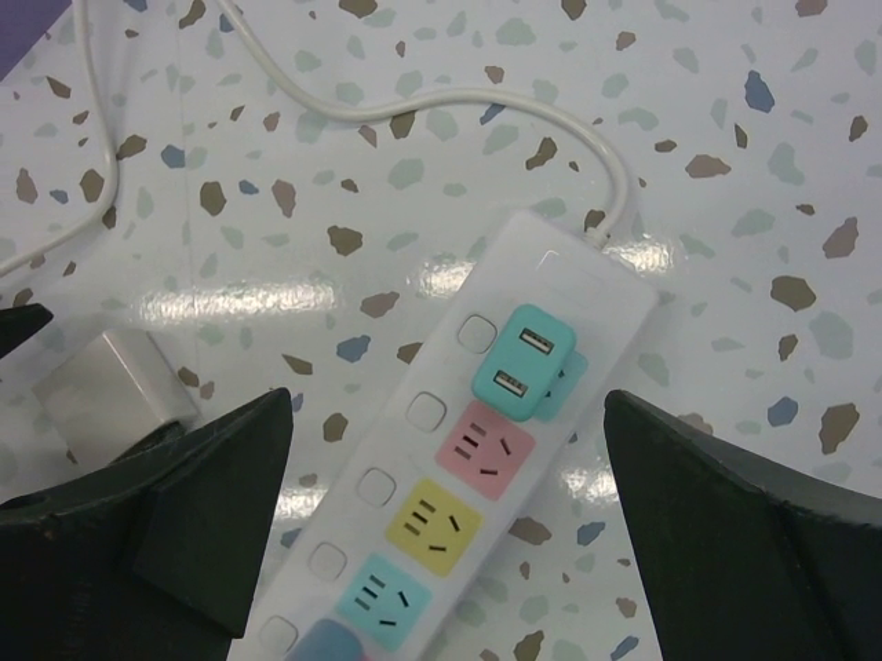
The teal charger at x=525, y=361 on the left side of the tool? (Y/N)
N

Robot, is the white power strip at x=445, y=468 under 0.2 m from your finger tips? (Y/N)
Y

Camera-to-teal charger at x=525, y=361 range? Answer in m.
The teal charger at x=525, y=361 sits about 0.197 m away.

